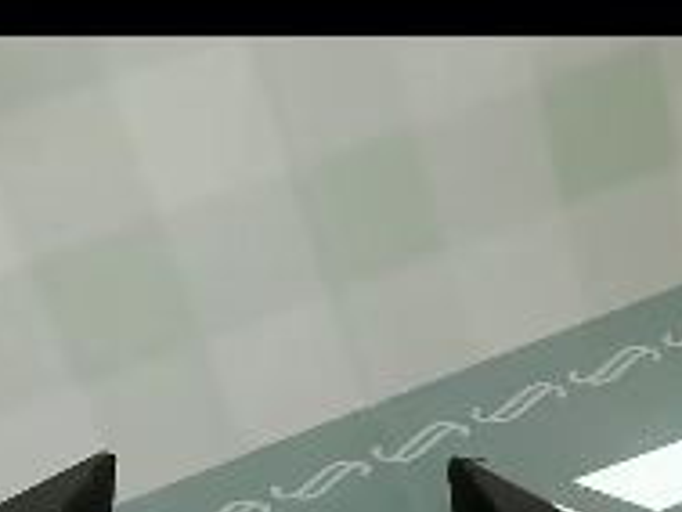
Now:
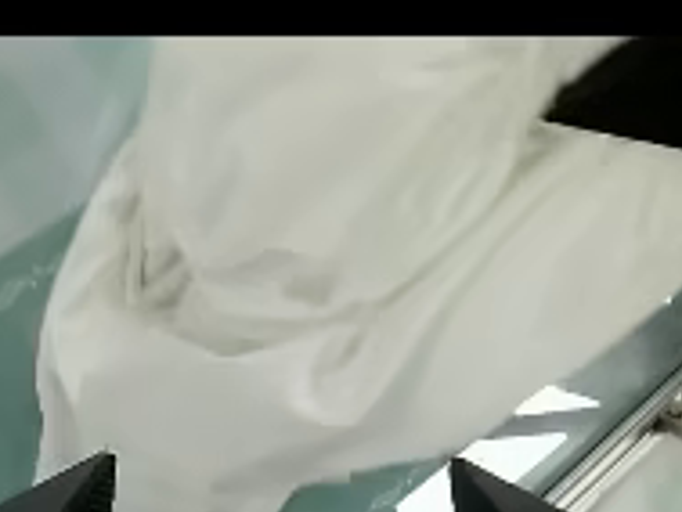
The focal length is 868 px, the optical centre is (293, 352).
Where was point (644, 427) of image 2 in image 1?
out of view
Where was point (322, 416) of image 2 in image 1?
out of view
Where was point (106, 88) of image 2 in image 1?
out of view
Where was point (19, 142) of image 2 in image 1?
[634, 173]
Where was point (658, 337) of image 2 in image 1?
out of view
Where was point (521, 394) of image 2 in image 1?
out of view
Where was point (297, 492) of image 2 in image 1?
out of view
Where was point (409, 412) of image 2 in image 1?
out of view
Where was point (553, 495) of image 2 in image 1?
out of view
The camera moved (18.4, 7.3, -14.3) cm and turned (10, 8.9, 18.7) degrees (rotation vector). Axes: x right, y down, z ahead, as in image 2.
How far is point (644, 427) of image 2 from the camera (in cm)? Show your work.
In image 1: out of view, so can't triangulate
Estimated depth ≈ 57.9 cm
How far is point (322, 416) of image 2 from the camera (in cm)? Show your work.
In image 1: out of view, so can't triangulate
Estimated depth ≈ 48.9 cm
